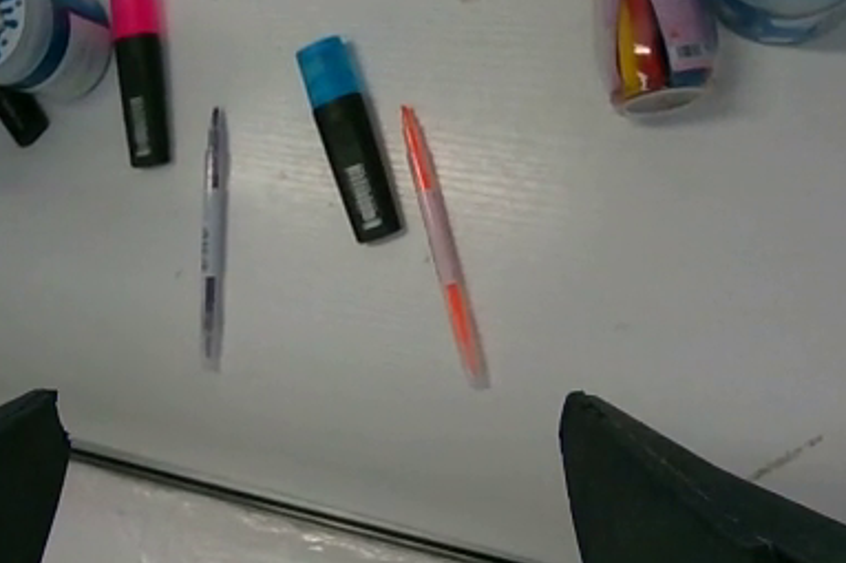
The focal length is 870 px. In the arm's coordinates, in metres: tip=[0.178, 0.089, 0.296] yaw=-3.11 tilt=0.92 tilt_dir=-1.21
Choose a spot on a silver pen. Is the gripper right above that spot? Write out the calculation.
Silver pen: pixel (219, 157)
Going straight down, the gripper lands at: (573, 332)
Error right in the image: about -0.190 m
Error up in the image: about 0.093 m
Image right, in the arm's axes = (cos(yaw), sin(yaw)) = (cos(-3.11), sin(-3.11)) = (-1.000, -0.032)
Image up, in the arm's axes = (-sin(yaw), cos(yaw)) = (0.032, -1.000)
Move = error right * image right + error up * image up = -0.190 * (-1.000, -0.032) + 0.093 * (0.032, -1.000) = (0.193, -0.087) m
Target = tip + move = (0.178, 0.089) + (0.193, -0.087) = (0.371, 0.002) m
Distance to move = sqrt(0.193^2 + (-0.087)^2) = 0.212 m
Lined up (within 0.02 m)? 0.212 >= 0.02, so no
